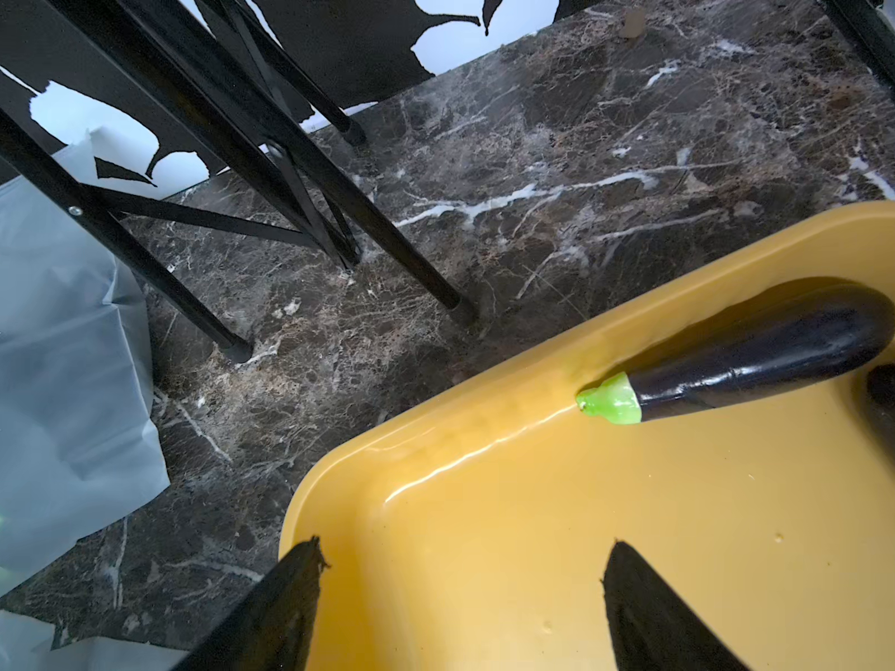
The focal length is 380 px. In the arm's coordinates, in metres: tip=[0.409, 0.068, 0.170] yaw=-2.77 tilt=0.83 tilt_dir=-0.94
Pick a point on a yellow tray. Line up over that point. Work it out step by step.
Yellow tray: pixel (507, 523)
Spot straight below the gripper: (525, 515)
Gap right in the image: about -0.012 m
Gap up in the image: about -0.005 m
Image right, in the arm's axes = (cos(yaw), sin(yaw)) = (cos(-2.77), sin(-2.77)) = (-0.932, -0.363)
Image up, in the arm's axes = (-sin(yaw), cos(yaw)) = (0.363, -0.932)
Move = gap right * image right + gap up * image up = -0.012 * (-0.932, -0.363) + (-0.005) * (0.363, -0.932) = (0.009, 0.009) m
Goal = tip + move = (0.409, 0.068) + (0.009, 0.009) = (0.418, 0.077) m
Length of the move = sqrt(0.009^2 + 0.009^2) = 0.013 m
Lined up to begin with (within 0.02 m)? 0.013 < 0.02, so yes
